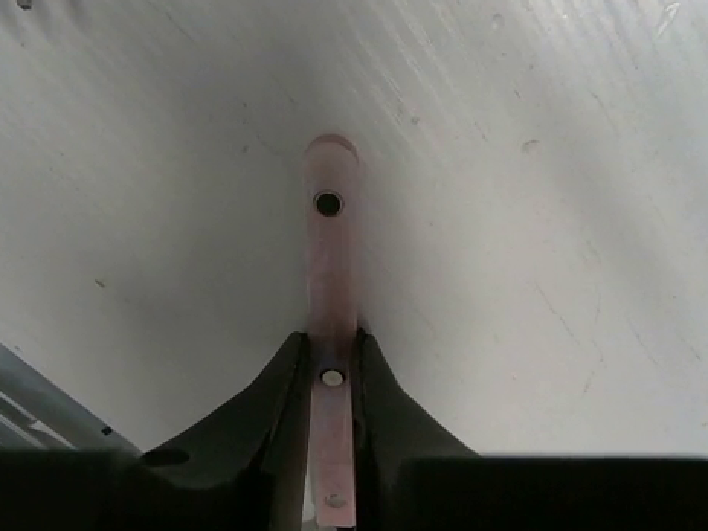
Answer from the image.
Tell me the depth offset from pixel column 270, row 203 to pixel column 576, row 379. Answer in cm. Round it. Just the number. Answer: 2
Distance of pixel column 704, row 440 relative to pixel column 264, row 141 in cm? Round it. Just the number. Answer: 14
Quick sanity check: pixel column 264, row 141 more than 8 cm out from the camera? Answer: Yes
